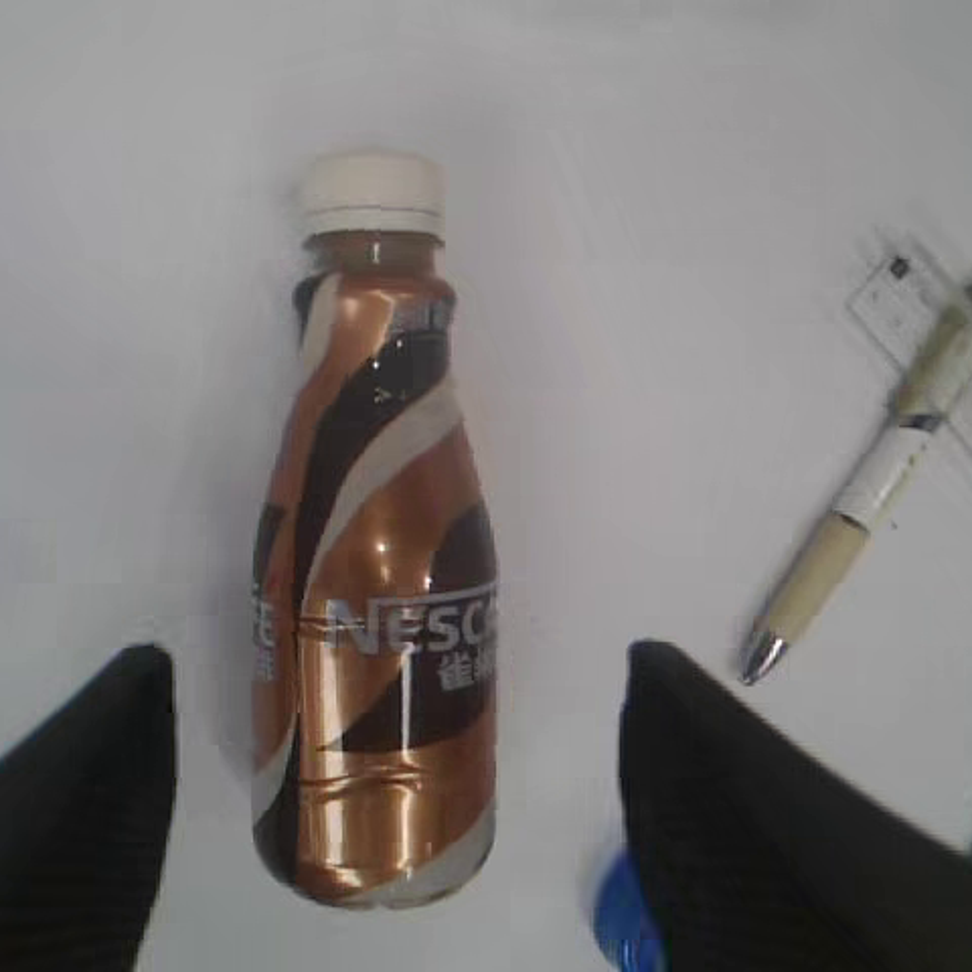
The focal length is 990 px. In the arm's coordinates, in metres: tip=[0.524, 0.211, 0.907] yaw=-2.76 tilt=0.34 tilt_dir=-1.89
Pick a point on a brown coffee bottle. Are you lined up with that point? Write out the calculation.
Brown coffee bottle: pixel (381, 608)
Where the gripper would land: (296, 555)
Gap right in the image ≈ 0.017 m
Gap up in the image ≈ -0.010 m
Image right, in the arm's axes = (cos(yaw), sin(yaw)) = (cos(-2.76), sin(-2.76)) = (-0.928, -0.372)
Image up, in the arm's axes = (-sin(yaw), cos(yaw)) = (0.372, -0.928)
Move = gap right × image right + gap up × image up = 0.017 × (-0.928, -0.372) + (-0.010) × (0.372, -0.928) = (-0.019, 0.003) m
Target = tip + move = (0.524, 0.211) + (-0.019, 0.003) = (0.505, 0.214) m
Distance to move = √((-0.019)² + 0.003²) = 0.019 m
Lined up (within 0.02 m)? 0.019 < 0.02, so yes
